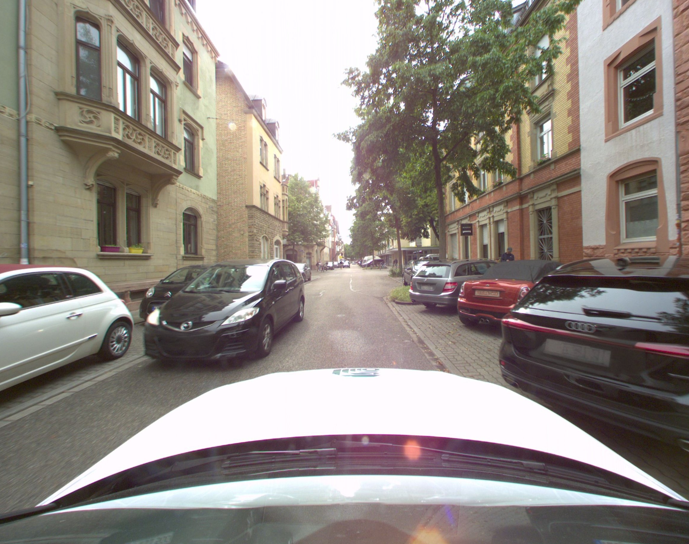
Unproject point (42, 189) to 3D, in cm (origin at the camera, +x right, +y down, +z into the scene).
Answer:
(-663, -179, 645)

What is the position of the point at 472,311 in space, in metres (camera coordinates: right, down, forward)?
(2.60, 0.77, 5.83)

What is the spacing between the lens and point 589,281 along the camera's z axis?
2.56m

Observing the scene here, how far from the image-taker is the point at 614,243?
865 centimetres

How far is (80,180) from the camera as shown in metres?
7.31

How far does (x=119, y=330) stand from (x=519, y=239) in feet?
49.1

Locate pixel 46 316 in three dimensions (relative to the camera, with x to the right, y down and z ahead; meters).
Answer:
(-3.53, 0.52, 3.55)

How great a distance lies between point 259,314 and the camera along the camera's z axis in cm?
457

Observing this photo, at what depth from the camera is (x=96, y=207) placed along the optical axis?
776cm

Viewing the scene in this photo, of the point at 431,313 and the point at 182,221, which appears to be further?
the point at 182,221

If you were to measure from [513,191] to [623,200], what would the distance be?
5.60 m

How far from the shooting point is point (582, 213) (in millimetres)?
9793

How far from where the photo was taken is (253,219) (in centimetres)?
2037

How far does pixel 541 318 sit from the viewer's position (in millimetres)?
2467

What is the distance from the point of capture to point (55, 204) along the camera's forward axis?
6.70 meters

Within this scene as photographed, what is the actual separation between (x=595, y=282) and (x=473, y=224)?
17.0 metres

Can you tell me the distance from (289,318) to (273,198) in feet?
68.1

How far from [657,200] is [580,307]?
843 centimetres

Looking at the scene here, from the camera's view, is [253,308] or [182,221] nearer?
[253,308]

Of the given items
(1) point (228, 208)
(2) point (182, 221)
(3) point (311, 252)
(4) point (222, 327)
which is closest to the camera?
(4) point (222, 327)

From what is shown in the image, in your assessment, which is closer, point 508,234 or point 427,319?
point 427,319

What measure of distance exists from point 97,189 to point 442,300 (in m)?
9.58

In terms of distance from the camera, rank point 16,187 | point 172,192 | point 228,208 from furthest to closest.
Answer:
point 228,208 → point 172,192 → point 16,187
